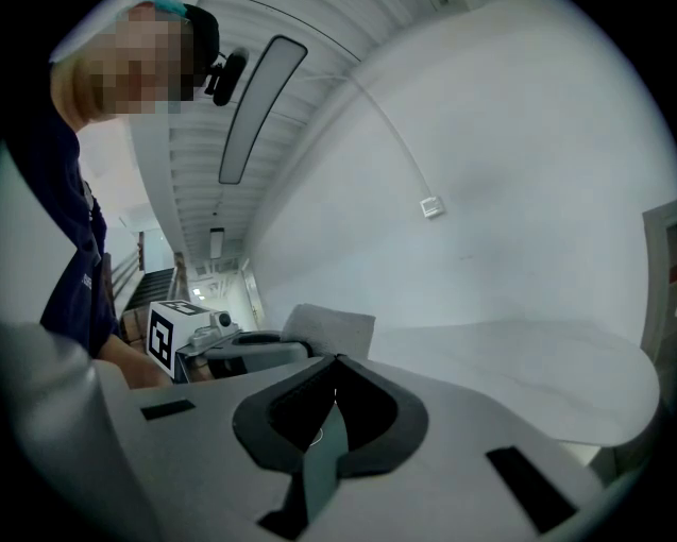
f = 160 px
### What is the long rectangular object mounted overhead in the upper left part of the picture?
It is a ceiling light fixture.

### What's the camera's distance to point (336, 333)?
From the viewpoint of this photo, point (336, 333) is 6.6 in away.

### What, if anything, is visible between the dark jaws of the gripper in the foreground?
A thin, grey-green piece

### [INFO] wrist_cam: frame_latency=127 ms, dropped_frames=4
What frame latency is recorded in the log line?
The recorded frame latency is 127 ms.

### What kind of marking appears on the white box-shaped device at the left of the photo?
A black and white square marker pattern

